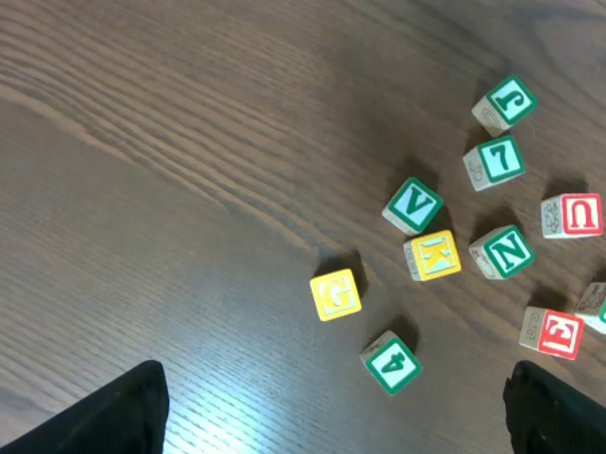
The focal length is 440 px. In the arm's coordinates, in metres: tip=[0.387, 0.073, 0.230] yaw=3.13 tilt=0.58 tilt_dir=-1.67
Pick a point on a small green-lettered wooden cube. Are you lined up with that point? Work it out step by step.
Small green-lettered wooden cube: at (388, 359)
Spot straight below the gripper: (312, 314)
Error right in the image ≈ 0.052 m
Error up in the image ≈ -0.028 m
Image right, in the arm's axes = (cos(yaw), sin(yaw)) = (cos(3.13), sin(3.13)) = (-1.000, 0.012)
Image up, in the arm's axes = (-sin(yaw), cos(yaw)) = (-0.012, -1.000)
Move = error right × image right + error up × image up = 0.052 × (-1.000, 0.012) + (-0.028) × (-0.012, -1.000) = (-0.052, 0.029) m
Goal = tip + move = (0.387, 0.073) + (-0.052, 0.029) = (0.335, 0.102) m
Distance to move = √((-0.052)² + 0.029²) = 0.060 m
Lined up (within 0.02 m)? 0.060 ≥ 0.02, so no
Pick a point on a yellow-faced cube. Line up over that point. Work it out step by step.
Yellow-faced cube: at (335, 294)
Spot straight below the gripper: (312, 314)
Error right in the image ≈ 0.015 m
Error up in the image ≈ 0.016 m
Image right, in the arm's axes = (cos(yaw), sin(yaw)) = (cos(3.13), sin(3.13)) = (-1.000, 0.012)
Image up, in the arm's axes = (-sin(yaw), cos(yaw)) = (-0.012, -1.000)
Move = error right × image right + error up × image up = 0.015 × (-1.000, 0.012) + 0.016 × (-0.012, -1.000) = (-0.015, -0.016) m
Goal = tip + move = (0.387, 0.073) + (-0.015, -0.016) = (0.372, 0.057) m
Distance to move = √((-0.015)² + (-0.016)²) = 0.022 m
Lined up already (within 0.02 m)? 0.022 ≥ 0.02, so no
